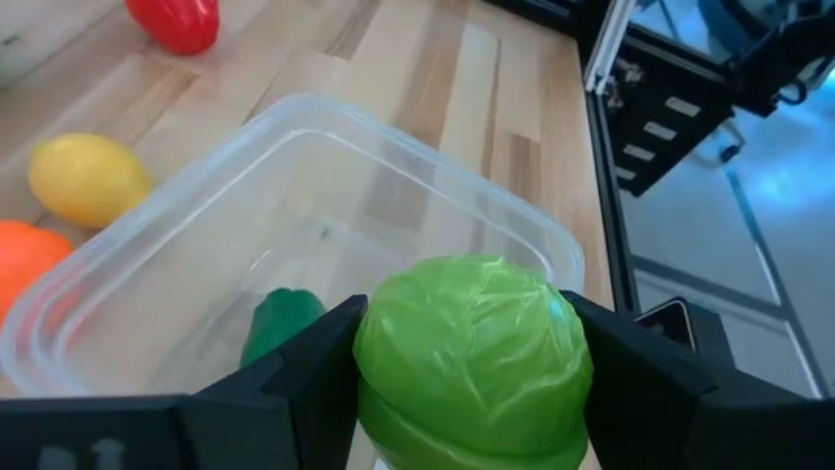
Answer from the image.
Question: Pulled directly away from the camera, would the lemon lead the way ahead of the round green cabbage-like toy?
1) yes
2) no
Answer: 1)

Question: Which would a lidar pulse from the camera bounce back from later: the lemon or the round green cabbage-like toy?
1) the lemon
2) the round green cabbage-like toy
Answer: 1)

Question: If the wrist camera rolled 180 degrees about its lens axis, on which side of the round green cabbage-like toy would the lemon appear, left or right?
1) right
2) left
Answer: 1)

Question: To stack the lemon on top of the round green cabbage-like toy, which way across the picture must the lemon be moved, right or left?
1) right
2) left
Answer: 1)

